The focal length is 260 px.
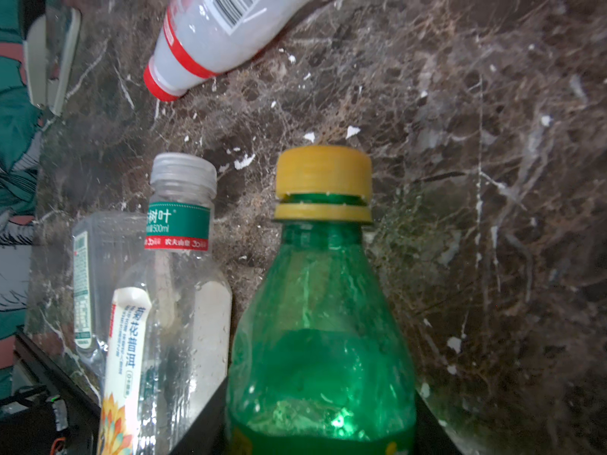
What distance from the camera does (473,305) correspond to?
0.106 metres

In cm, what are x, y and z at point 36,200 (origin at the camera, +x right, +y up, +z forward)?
(-49.3, 4.7, 49.6)

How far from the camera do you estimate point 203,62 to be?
0.586 feet

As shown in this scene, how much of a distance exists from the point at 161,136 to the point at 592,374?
32.8 centimetres

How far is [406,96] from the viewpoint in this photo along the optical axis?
12.9 centimetres

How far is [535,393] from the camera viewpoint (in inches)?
3.62

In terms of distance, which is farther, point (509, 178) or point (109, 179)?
point (109, 179)

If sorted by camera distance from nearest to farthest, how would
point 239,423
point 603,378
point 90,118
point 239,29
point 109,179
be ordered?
point 239,423, point 603,378, point 239,29, point 109,179, point 90,118

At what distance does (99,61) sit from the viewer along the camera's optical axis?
1.199ft

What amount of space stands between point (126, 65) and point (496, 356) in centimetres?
42.4

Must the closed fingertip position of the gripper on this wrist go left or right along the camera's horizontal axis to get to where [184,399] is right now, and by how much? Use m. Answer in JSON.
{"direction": "left", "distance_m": 0.070}

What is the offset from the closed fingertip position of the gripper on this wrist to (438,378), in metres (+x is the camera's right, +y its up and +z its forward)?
(0.058, -0.010, 0.018)

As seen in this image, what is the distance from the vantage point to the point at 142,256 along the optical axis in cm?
16.1

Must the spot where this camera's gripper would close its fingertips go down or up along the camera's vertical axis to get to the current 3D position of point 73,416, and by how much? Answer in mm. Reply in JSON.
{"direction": "down", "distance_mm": 165}

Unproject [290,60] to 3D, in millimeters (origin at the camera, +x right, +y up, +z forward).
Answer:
(-8, 103, 174)

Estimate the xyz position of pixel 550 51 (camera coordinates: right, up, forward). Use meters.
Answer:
(0.097, 0.065, 0.099)

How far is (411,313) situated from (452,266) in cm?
2.8

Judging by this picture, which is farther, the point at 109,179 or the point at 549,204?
the point at 109,179

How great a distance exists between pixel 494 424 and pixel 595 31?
5.76 inches

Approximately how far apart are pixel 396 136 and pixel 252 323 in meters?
0.110

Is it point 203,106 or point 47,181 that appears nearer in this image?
point 203,106

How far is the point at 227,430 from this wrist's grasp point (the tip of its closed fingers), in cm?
3.6

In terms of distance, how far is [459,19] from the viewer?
0.388 feet

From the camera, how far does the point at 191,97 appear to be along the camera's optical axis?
23.5 cm

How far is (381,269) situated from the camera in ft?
0.423

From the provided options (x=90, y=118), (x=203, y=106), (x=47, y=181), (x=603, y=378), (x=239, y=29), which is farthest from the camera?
(x=47, y=181)

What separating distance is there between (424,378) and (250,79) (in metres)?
0.209
